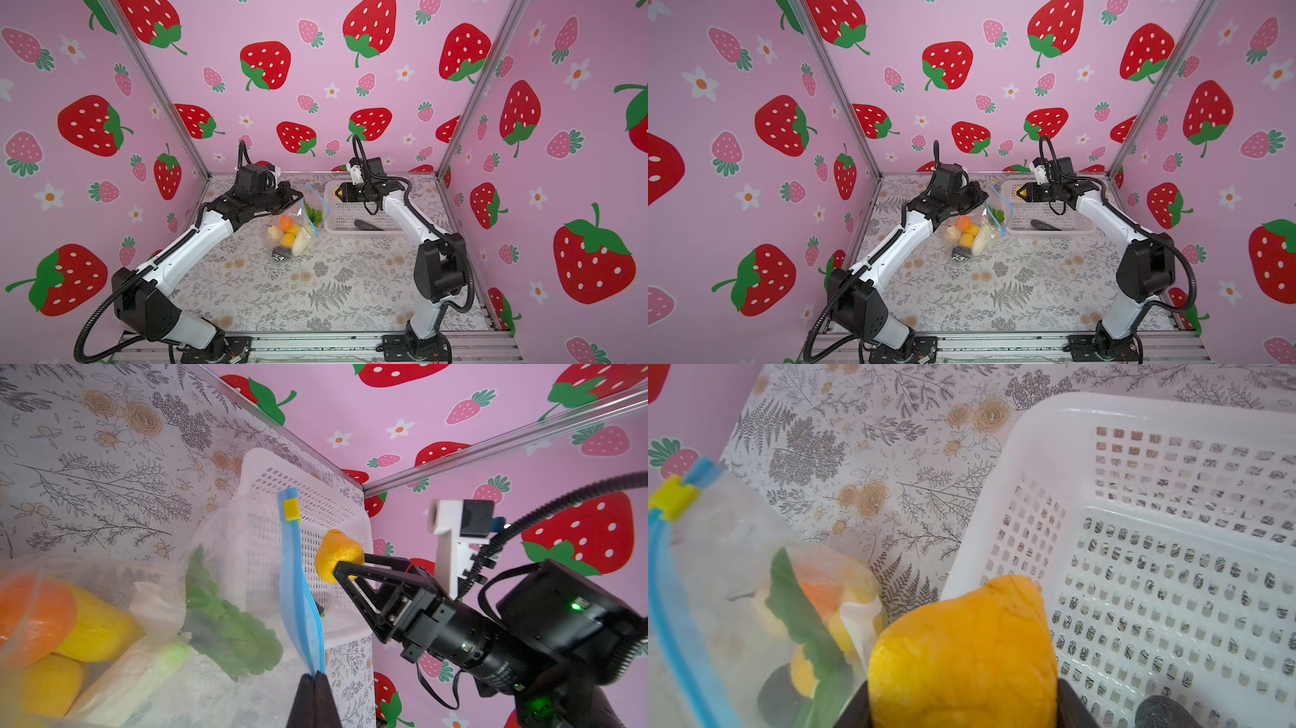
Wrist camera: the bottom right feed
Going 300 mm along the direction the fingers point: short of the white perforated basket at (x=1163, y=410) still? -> no
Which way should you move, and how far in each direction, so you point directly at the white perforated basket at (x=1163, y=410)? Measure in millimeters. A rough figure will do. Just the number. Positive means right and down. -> [115, -52]
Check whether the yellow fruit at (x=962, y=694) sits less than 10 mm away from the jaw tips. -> no
